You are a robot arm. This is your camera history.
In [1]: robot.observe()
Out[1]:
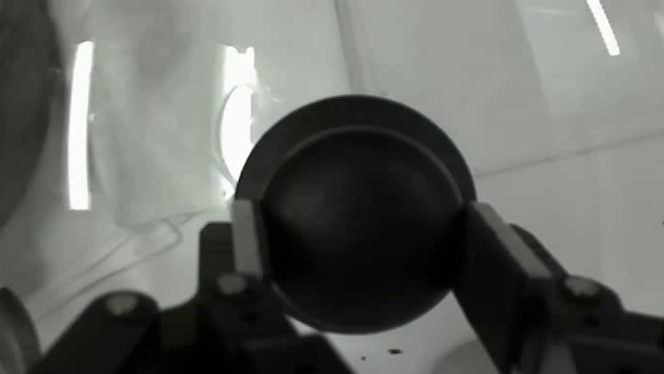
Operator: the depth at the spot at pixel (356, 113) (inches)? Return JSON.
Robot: {"answer_in": 6.8}
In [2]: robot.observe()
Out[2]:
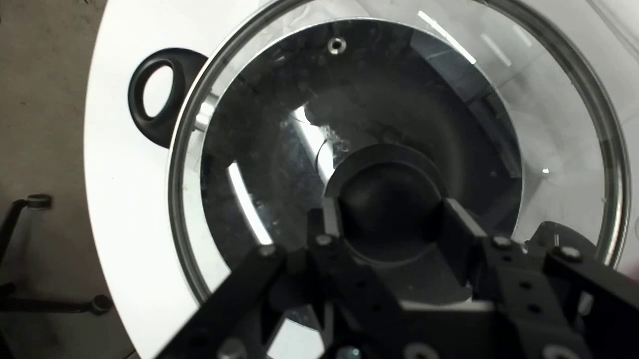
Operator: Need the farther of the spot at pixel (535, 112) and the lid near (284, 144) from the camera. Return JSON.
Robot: {"answer": "spot at pixel (535, 112)"}
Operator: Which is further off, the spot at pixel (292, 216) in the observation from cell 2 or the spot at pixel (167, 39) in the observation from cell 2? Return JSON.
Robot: {"answer": "spot at pixel (167, 39) in the observation from cell 2"}
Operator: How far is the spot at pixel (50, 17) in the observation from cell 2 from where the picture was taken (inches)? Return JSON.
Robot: {"answer_in": 49.0}
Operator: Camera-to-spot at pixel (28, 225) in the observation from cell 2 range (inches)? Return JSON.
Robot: {"answer_in": 53.3}
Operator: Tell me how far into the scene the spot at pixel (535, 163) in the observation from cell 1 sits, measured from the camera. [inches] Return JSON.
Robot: {"answer_in": 14.7}
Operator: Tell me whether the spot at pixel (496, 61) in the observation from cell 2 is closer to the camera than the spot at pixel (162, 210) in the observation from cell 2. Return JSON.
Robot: {"answer": true}
